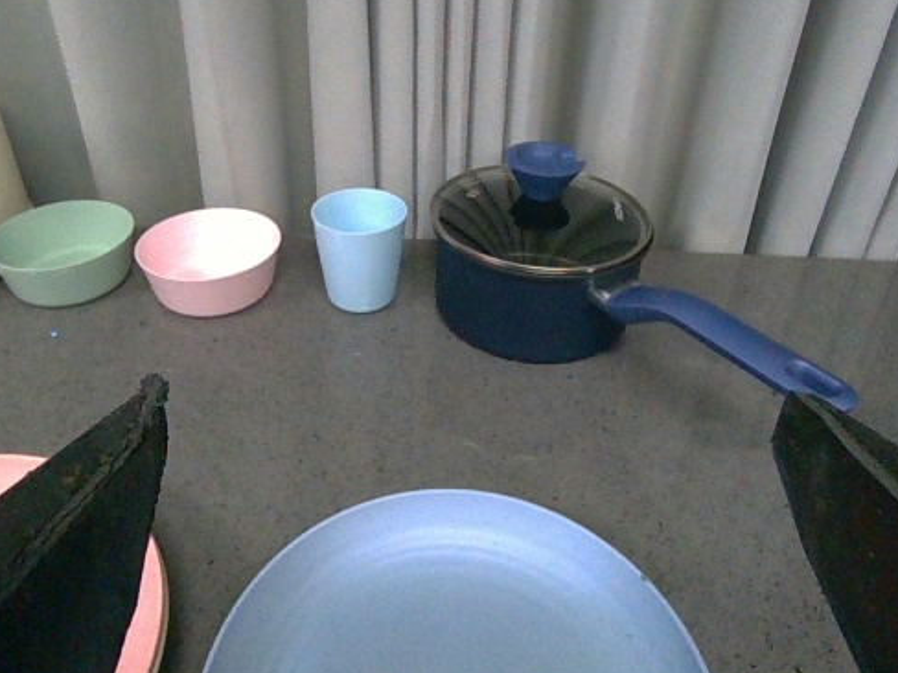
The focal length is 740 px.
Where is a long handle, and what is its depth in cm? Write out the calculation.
Position in the image: (632, 302)
Opposite edges: (612, 289), (856, 395)
Apparent span = sqrt((856 - 612)**2 + (395 - 289)**2) = 266 px
Real span ~ 16.2 cm
Depth = focal length * real span / apparent span = 740 * 16.2 / 266 = 45.1 cm
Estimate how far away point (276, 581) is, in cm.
35.2
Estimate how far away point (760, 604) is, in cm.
37.1
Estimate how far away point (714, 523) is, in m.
0.414
